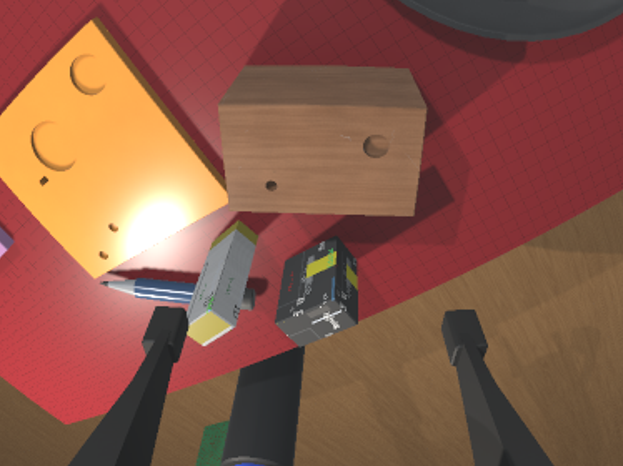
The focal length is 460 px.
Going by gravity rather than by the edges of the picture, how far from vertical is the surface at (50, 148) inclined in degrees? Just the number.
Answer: 90
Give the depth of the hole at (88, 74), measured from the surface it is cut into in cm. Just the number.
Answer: 0.3
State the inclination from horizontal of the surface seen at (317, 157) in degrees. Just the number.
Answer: 0
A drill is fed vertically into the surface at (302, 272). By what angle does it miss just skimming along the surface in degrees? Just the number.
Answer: 0
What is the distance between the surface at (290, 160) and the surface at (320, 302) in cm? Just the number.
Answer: 9.5
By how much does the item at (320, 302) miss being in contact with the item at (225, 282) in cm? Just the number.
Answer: 2.7
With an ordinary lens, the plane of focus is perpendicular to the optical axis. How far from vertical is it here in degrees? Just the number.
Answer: 53
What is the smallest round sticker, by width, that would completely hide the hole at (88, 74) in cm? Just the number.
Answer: 2.7
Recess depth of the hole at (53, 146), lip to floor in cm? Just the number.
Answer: 0.3
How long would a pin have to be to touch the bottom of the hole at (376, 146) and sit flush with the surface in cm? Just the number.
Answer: 0.3
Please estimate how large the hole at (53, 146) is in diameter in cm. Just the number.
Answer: 3.9
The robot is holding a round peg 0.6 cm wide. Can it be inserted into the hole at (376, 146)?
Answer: yep
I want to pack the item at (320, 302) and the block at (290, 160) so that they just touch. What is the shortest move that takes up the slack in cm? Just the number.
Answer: 5.9
